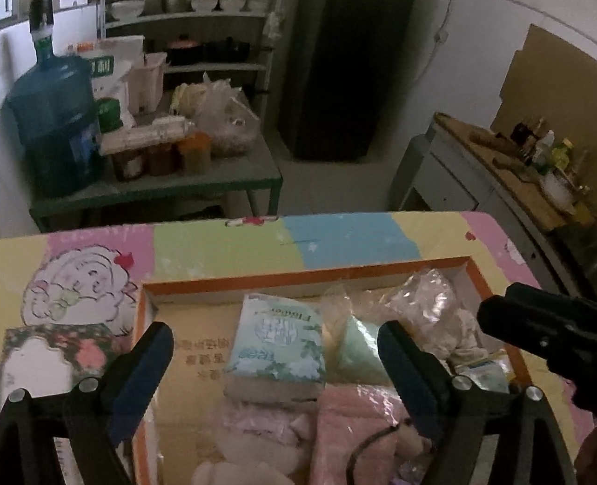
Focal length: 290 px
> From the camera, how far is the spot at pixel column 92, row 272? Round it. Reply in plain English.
Around 0.20 meters.
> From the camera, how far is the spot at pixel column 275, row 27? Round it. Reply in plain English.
Around 1.25 meters.
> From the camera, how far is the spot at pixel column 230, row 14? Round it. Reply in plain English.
Around 1.16 meters.
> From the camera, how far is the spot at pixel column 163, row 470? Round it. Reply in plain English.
Around 0.12 meters.
